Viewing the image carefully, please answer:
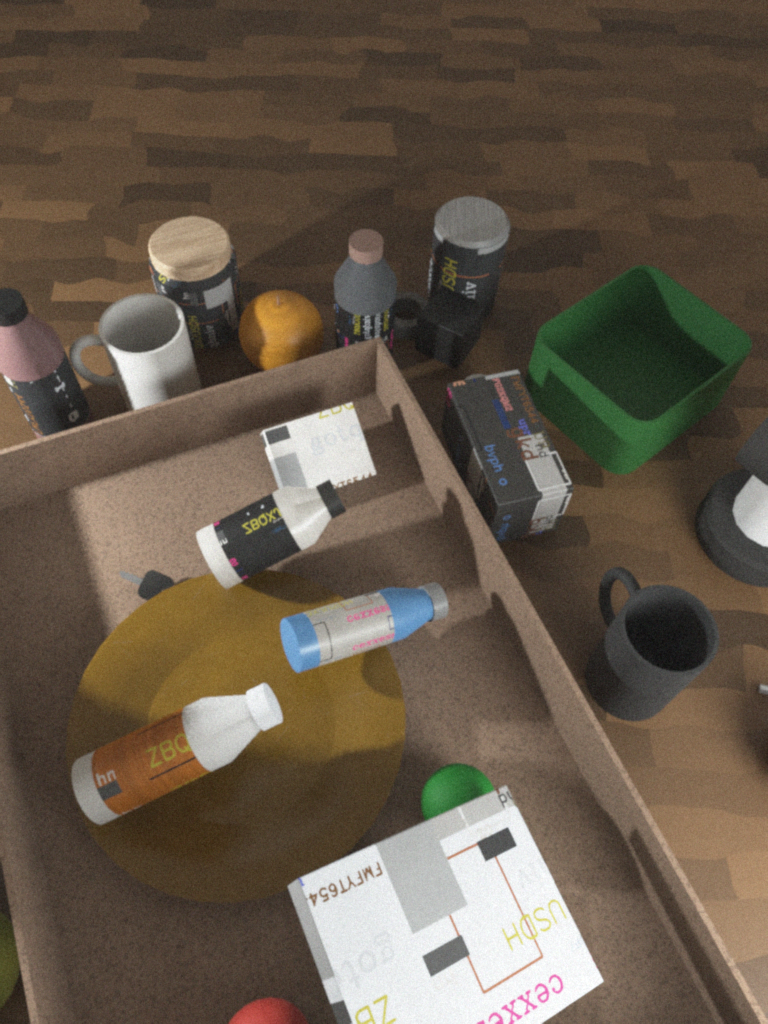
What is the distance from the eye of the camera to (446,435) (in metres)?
0.79

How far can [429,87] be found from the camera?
1096mm

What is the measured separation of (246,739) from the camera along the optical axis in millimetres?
566

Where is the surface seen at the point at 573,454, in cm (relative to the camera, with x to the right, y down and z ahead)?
(18.3, -5.6, 79.2)

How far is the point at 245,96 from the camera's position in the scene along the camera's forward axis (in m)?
1.07

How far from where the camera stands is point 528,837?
21.22 inches

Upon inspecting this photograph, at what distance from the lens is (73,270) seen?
35.41 inches

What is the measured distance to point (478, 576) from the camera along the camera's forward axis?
27.96 inches

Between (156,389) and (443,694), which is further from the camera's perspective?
(156,389)

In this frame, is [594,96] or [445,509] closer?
[445,509]

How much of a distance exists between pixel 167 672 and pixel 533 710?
295 millimetres

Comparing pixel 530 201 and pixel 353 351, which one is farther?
pixel 530 201

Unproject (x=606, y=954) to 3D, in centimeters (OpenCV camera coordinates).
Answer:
(15.4, 30.7, 56.9)

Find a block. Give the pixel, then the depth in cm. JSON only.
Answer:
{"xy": [449, 327], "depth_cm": 80.5}

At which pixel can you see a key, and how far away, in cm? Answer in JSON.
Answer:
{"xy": [149, 583], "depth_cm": 68.9}

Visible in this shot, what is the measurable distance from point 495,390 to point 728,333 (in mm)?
243

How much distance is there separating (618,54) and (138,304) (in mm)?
816

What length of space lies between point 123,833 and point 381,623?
237mm

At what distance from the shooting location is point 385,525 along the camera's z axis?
0.74m
